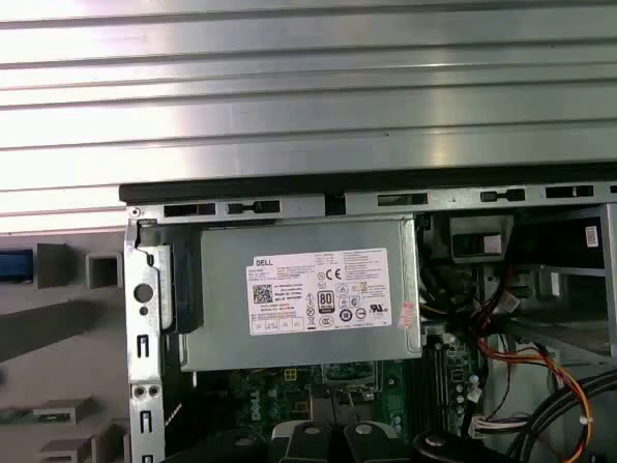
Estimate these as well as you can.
is pixel (361, 443) closer than 20 centimetres to the camera
Answer:
Yes.
Quick sanity check: pixel (71, 191) more than 50 centimetres out from the camera?
Answer:
No.
Please report the distance between the lens and pixel (311, 110). A rough figure will do. Spell it out.
Answer:
Thirty-nine centimetres.
If I'm looking through this camera, how far away is pixel (197, 81)? A rough figure will do. Spell it out.
Answer:
Thirty-nine centimetres.
Of pixel (457, 286) and pixel (191, 242), which lies nearer to the camera?
Answer:
Pixel (191, 242).
What depth would a depth sensor at the camera report for pixel (252, 216)? A rough figure will do. Spell it out.
Answer:
Twenty-one centimetres.
